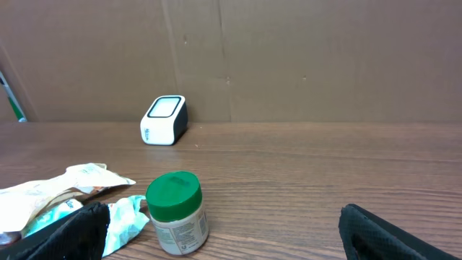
Estimate how far the green-lidded jar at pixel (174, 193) sits to the left or right of the gripper tips. Use cm. Roughly is fine. Positive means right.
-6
After going 30 centimeters forward, am I still short of the green-lidded jar? Answer yes or no.
No.
